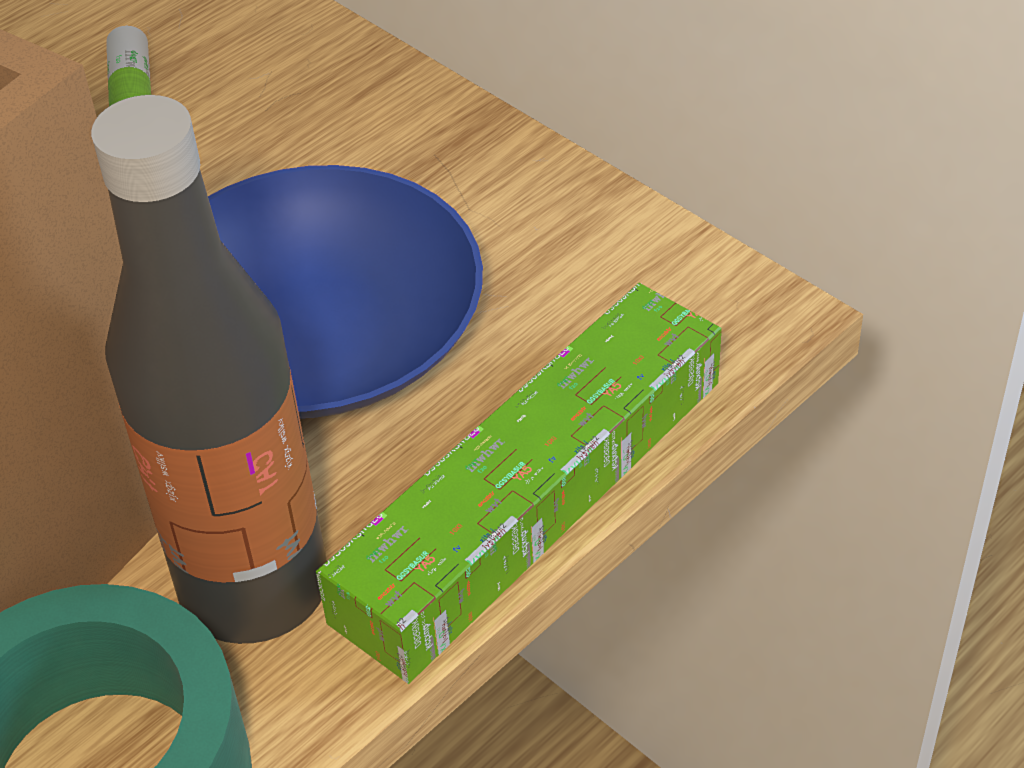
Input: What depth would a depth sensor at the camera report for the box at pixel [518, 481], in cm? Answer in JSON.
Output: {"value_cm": 70.6}
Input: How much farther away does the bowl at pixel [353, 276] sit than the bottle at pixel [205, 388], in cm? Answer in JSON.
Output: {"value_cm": 23.2}
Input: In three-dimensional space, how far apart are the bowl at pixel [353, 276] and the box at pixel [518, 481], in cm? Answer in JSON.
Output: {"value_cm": 17.0}
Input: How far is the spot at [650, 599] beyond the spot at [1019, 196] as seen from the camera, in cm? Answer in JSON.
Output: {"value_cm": 52.3}
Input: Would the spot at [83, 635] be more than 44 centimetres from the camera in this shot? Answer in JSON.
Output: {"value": true}
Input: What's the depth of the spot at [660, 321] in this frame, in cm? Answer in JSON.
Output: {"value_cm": 76.0}
